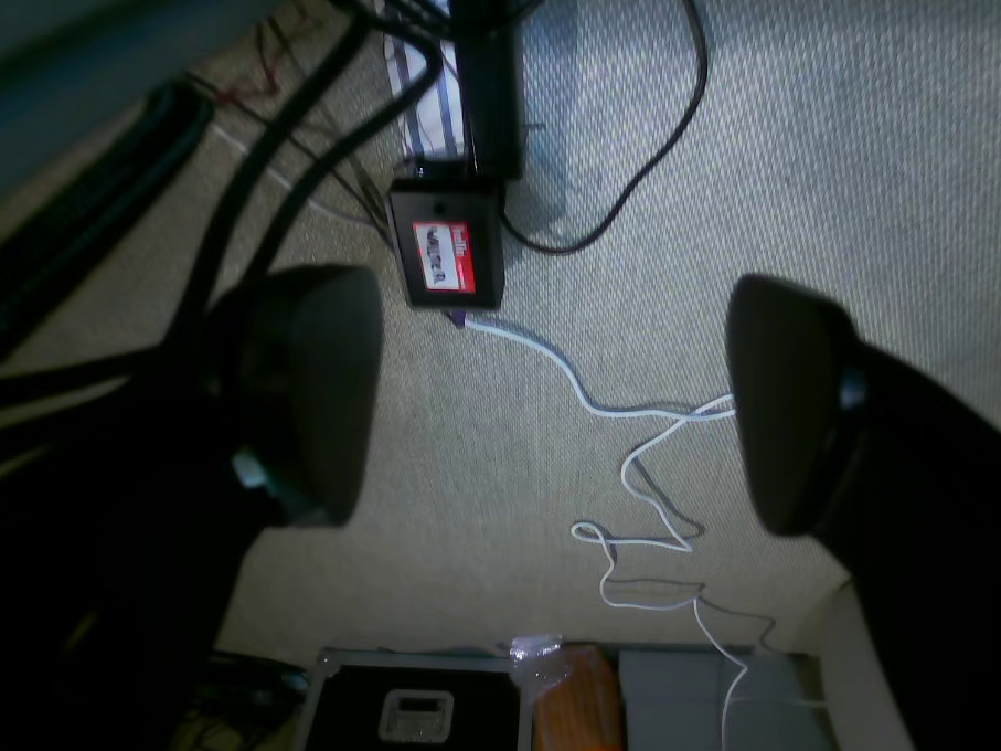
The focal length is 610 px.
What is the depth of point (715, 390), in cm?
65.6
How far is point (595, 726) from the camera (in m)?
1.058
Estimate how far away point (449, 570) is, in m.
0.940
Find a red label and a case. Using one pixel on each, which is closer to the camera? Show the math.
Red label: pixel (444, 253), depth ≈ 51.2 cm
Case: pixel (413, 706), depth ≈ 111.0 cm
Comparison: 51.2 < 111.0
Closer to the camera: red label
